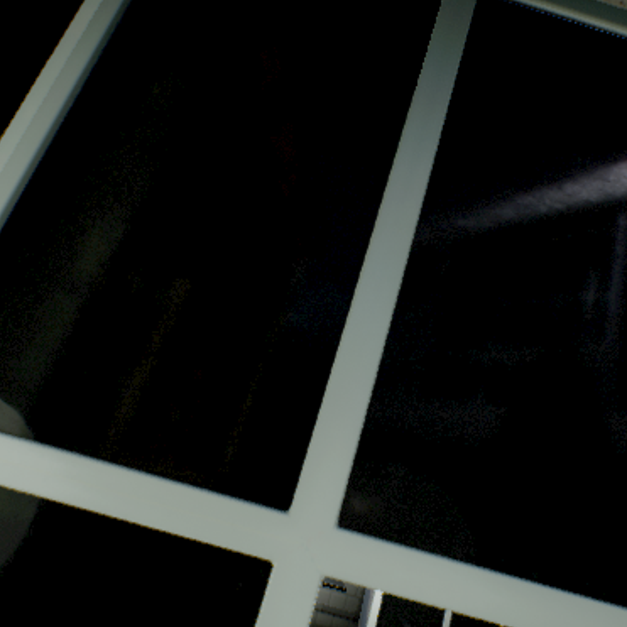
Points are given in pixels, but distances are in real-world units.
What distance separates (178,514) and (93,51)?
88 cm

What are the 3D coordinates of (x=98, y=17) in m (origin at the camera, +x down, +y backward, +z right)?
(-0.59, -1.11, -0.42)

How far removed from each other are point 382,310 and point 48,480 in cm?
58

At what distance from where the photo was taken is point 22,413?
0.93m

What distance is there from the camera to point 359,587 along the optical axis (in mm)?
8465

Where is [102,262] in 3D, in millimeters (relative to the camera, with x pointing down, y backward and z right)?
(-91, -1001, -362)

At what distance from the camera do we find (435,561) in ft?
2.75

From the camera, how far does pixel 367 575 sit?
2.73ft

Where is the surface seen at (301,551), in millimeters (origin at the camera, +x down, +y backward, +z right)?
(360, -843, -11)

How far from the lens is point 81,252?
1.01m

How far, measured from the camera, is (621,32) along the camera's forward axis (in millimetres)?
1154

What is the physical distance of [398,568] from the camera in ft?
2.74

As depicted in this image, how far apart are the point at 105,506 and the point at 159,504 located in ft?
0.25

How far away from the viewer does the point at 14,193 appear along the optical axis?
1.01 meters

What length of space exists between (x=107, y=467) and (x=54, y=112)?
651 mm

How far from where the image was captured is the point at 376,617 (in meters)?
5.09
